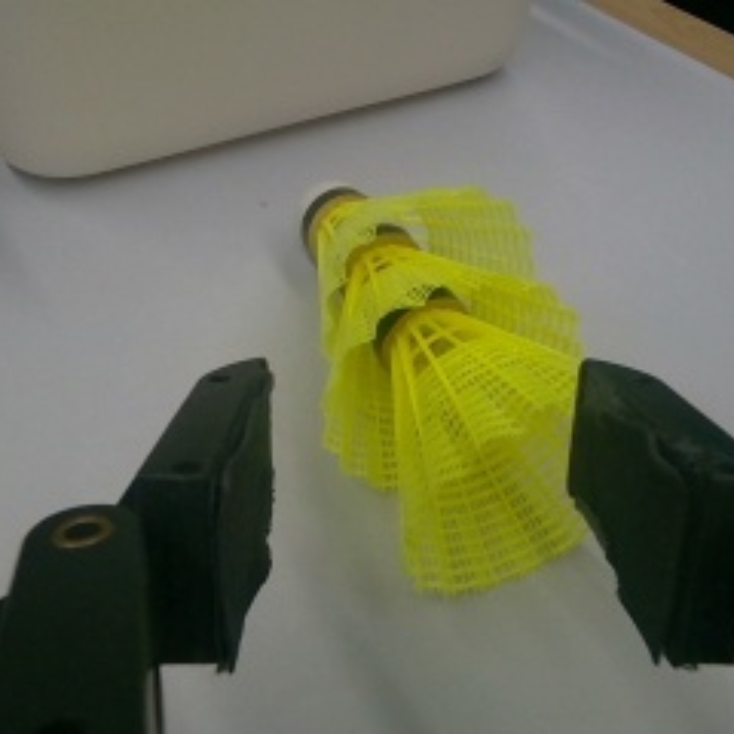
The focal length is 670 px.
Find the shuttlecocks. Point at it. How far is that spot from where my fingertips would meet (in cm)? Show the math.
Where the fingertips would meet: at (418, 405), depth: about 11.2 cm
Shuttlecocks: at (454, 380), depth: about 14.1 cm
Forward = object depth - fingertip depth = 14.1 - 11.2 = 2.9 cm
Right of the fingertips: about 1.0 cm
Down from the fingertips: about -0.4 cm
Distance = sqrt(forward^2 + right^2 + down^2) = sqrt(2.9^2 + 1.0^2 + (-0.4)^2) = 3.1 cm
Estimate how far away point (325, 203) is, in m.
0.205
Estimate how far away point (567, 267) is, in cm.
23.7
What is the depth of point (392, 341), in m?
0.160
